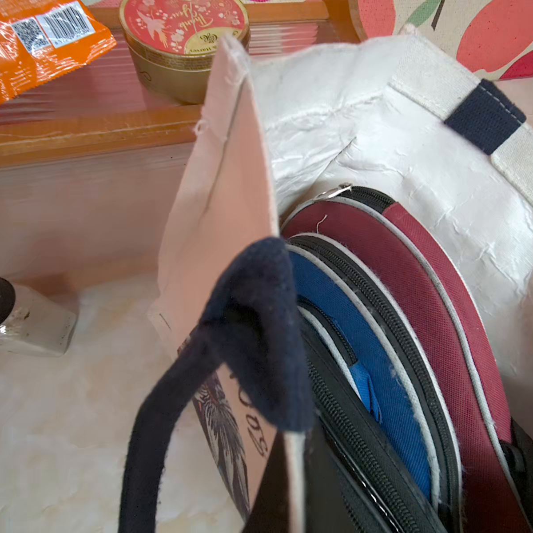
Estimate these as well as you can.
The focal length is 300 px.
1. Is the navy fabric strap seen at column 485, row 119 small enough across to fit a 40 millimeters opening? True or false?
True.
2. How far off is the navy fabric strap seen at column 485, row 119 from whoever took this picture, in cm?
15.2 centimeters.
